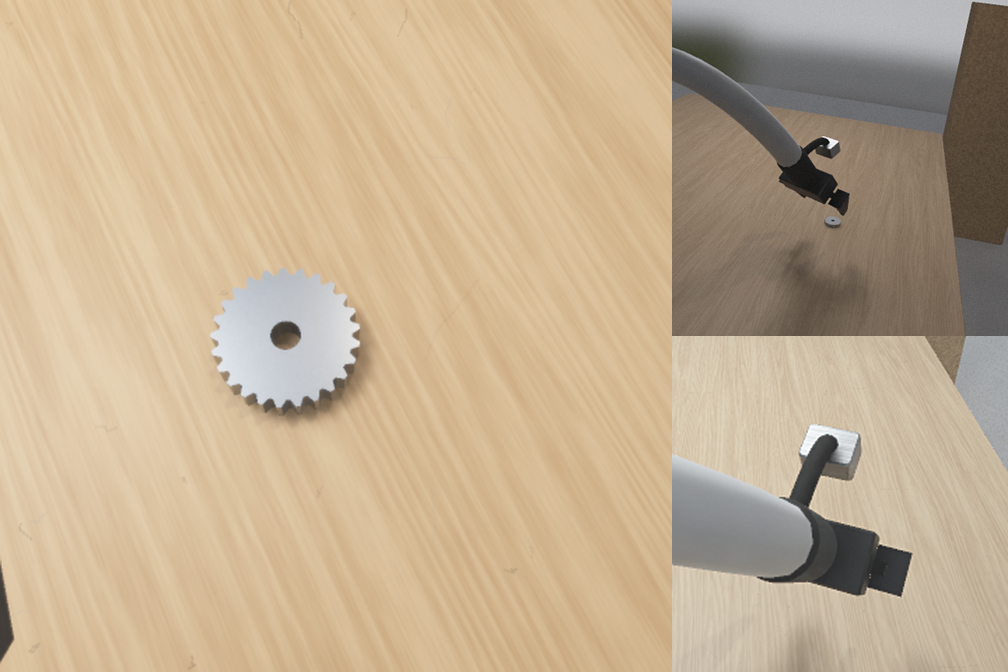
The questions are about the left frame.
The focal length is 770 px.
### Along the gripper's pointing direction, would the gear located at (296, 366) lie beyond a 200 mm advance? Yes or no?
No.

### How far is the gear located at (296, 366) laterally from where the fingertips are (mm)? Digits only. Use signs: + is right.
-16

